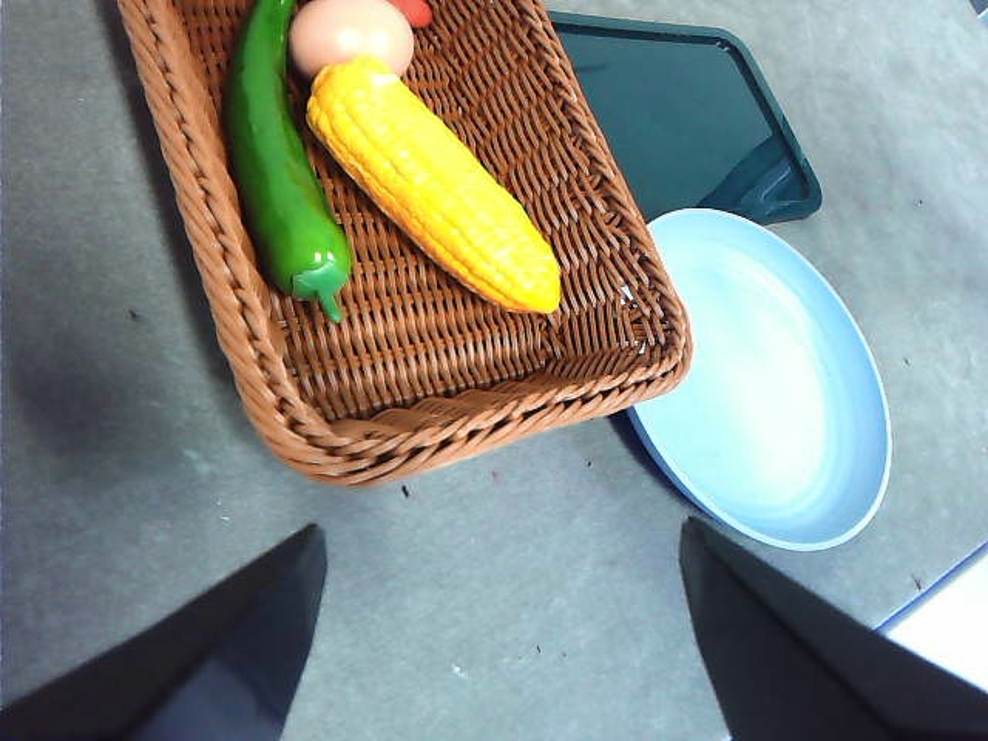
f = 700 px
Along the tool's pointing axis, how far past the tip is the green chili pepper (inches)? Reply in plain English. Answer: The green chili pepper is 6.3 inches ahead.
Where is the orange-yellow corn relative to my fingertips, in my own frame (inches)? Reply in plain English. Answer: The move is 1.9 inches left, 2.2 inches up and 8.1 inches forward.
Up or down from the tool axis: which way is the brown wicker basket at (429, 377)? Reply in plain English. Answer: In the gripper frame, pointing straight at the brown wicker basket at (429, 377) requires the gripper to move down.
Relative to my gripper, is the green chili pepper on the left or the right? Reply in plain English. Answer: Looks like left.
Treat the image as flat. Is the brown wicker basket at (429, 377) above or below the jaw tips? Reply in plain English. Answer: In the image, the brown wicker basket at (429, 377) is above the jaw tips.
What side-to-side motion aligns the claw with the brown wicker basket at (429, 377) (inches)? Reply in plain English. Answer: Probably 1.4 inches left.
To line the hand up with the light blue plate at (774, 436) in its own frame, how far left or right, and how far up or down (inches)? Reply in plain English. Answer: The sideways and vertical offset from the gripper's axis to the light blue plate at (774, 436) is 6.2 inches right and 4.3 inches down.
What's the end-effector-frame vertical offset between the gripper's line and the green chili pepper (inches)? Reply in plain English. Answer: 0.7 inches up in the wrist view.
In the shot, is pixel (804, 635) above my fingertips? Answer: No.
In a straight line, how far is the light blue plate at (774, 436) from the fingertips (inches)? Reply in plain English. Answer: Distance is 12.9 inches.
